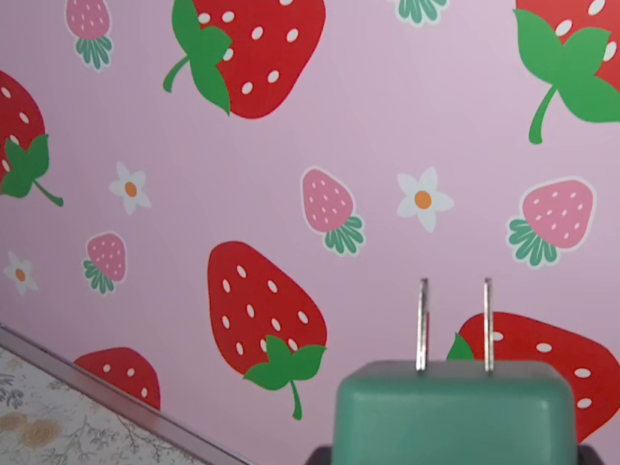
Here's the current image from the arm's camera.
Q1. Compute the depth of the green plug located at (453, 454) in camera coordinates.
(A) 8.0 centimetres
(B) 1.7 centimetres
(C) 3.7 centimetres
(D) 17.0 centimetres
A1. (A) 8.0 centimetres

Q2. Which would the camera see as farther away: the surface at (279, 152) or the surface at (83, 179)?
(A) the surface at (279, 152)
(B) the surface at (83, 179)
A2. (B) the surface at (83, 179)

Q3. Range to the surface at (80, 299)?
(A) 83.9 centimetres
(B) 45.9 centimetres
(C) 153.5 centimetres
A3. (A) 83.9 centimetres

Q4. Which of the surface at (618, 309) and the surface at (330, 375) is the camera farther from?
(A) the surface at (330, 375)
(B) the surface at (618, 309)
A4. (A) the surface at (330, 375)

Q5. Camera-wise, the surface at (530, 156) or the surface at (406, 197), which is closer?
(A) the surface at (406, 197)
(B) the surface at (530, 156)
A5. (B) the surface at (530, 156)

